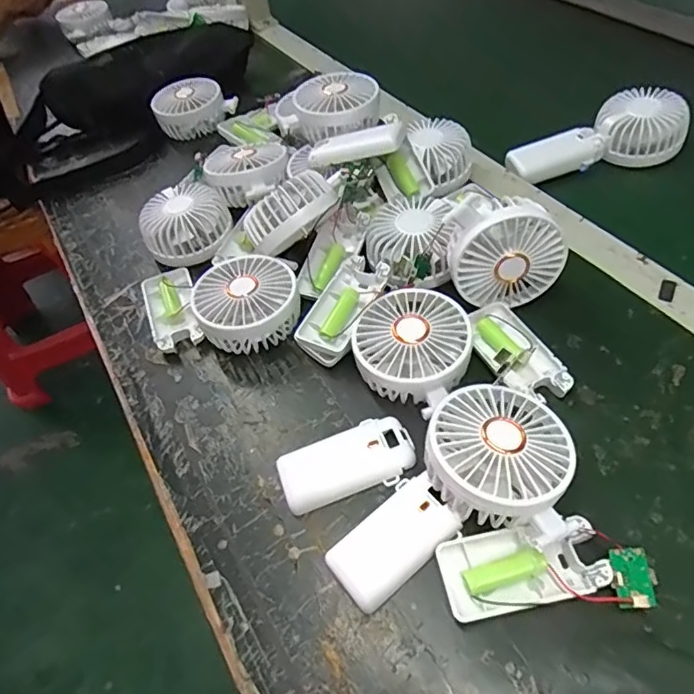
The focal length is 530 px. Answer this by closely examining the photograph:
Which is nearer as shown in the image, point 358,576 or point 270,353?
point 358,576

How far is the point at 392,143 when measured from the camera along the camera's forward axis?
484mm

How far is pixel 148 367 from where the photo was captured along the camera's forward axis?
464 mm

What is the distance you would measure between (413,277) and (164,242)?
24.9 centimetres

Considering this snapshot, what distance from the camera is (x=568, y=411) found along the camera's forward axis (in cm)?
38.3

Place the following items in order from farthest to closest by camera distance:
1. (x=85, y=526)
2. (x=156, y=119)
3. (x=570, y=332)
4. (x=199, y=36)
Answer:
(x=85, y=526)
(x=199, y=36)
(x=156, y=119)
(x=570, y=332)

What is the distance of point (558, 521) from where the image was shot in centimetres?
30.6

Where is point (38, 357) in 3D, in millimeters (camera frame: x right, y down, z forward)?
(-799, 27, 1381)

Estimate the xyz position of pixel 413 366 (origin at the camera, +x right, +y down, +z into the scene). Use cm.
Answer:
(4.8, 1.4, 38.7)

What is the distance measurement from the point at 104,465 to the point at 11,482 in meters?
0.239

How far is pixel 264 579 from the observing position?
338 mm

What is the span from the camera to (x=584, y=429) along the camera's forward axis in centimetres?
37.3

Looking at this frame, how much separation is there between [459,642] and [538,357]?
8.29 inches

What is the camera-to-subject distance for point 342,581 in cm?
32.6

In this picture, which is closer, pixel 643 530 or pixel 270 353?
pixel 643 530

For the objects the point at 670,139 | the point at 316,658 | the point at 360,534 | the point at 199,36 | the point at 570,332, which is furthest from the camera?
the point at 199,36

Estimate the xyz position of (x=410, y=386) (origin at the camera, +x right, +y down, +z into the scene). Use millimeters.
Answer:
(44, 28, 373)

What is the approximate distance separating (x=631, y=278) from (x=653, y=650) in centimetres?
28.6

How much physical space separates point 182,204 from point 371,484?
1.128 feet

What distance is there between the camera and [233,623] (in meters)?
0.325

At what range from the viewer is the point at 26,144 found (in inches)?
28.00

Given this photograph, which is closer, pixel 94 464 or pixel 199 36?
pixel 199 36

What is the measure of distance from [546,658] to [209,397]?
11.53 inches
